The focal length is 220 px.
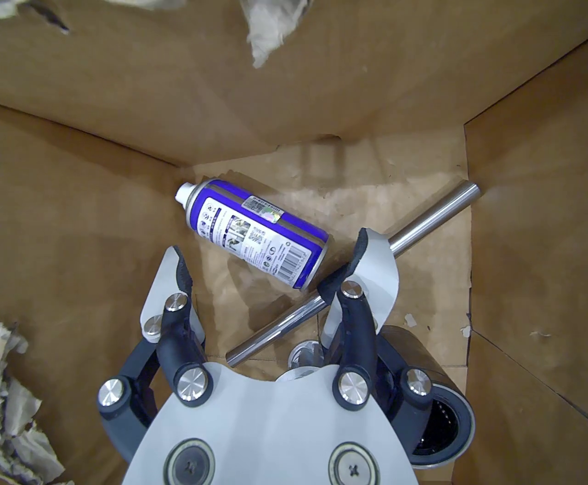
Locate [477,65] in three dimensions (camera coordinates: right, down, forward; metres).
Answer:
(0.076, -0.068, 0.076)

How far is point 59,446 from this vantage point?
9.0cm

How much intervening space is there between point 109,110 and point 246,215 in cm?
8.1

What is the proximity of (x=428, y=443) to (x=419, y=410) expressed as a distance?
0.08 meters

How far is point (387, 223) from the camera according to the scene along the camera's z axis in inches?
6.36

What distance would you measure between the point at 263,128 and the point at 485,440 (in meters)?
0.25

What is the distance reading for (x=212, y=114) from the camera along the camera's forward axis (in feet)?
0.34

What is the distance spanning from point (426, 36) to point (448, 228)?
0.425 ft

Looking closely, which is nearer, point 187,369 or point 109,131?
point 187,369

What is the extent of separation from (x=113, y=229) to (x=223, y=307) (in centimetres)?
10.6

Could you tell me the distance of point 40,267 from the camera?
92 millimetres

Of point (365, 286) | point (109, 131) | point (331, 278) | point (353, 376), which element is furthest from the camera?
point (331, 278)

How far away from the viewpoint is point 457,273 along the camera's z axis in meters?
0.15

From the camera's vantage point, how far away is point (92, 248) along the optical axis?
0.12m

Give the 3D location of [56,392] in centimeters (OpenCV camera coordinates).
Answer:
(-10.3, 7.0, 9.3)

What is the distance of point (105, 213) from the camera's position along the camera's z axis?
0.12 metres

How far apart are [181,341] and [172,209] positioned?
0.13 meters

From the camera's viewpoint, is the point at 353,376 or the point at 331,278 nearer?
the point at 353,376

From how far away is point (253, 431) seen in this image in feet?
0.17

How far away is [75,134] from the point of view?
0.11 meters

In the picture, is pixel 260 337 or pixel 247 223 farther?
pixel 260 337

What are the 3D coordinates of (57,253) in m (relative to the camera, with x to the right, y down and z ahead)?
(-0.105, 0.006, 0.099)

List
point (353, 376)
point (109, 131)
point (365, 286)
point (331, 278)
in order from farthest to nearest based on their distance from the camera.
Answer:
1. point (331, 278)
2. point (109, 131)
3. point (365, 286)
4. point (353, 376)
